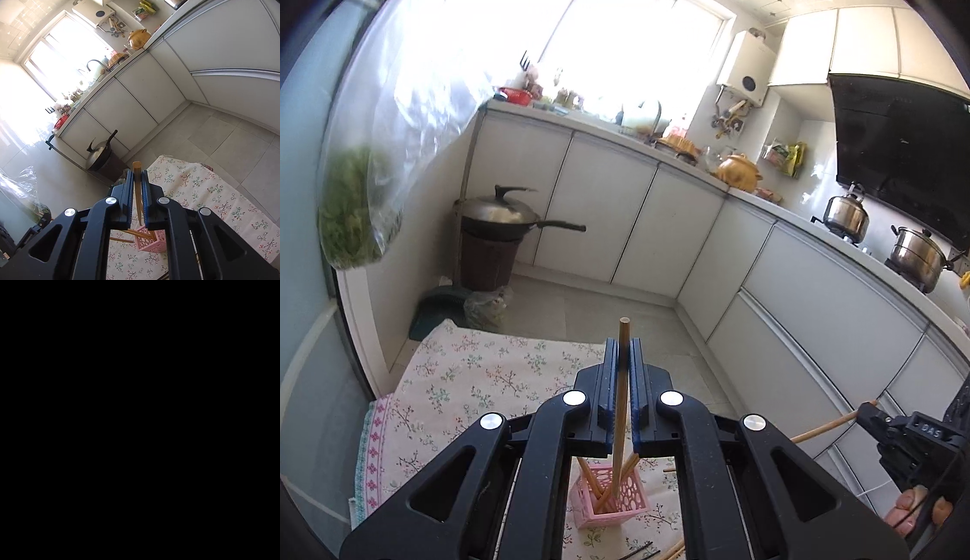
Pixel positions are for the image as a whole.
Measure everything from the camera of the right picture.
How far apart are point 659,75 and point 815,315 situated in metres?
1.684

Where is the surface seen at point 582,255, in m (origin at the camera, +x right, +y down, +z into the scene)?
(-0.209, -0.123, 1.267)

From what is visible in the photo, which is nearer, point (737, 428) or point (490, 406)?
point (737, 428)

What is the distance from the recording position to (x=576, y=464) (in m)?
0.349

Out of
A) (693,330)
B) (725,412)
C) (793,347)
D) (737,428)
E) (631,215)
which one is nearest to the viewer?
(737,428)

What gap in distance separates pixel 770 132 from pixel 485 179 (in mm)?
1665

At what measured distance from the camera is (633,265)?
1.354 metres

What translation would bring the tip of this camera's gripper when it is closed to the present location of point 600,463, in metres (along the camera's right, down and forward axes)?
(-0.040, 0.268, 0.236)

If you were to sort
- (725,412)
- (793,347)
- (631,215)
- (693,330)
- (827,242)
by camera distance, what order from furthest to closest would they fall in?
(693,330), (631,215), (725,412), (793,347), (827,242)

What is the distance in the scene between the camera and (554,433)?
0.202 ft

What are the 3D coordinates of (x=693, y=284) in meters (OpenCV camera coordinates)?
(0.365, 0.020, 1.394)

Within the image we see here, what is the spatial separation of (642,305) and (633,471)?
1212 mm

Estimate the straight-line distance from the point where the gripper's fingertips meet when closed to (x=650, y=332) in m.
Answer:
1.180

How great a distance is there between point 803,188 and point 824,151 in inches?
12.25

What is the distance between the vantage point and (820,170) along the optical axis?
1213 millimetres

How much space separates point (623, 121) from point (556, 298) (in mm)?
1062

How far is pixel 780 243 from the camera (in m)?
0.895

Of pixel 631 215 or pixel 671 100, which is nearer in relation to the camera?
pixel 631 215

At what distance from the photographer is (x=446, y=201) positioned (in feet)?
2.635

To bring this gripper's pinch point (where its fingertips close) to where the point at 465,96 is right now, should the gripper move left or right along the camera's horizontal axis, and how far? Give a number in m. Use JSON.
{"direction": "left", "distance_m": 0.168}

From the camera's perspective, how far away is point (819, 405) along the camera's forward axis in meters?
0.589

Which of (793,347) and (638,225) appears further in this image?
(638,225)

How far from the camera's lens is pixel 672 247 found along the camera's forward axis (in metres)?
1.347

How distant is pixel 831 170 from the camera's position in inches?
44.64

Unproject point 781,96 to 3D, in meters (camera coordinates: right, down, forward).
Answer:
(1.036, -1.224, 1.207)

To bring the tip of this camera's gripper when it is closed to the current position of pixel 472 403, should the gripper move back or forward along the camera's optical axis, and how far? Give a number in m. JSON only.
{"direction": "forward", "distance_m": 0.233}

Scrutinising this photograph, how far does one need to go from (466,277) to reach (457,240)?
0.227 m
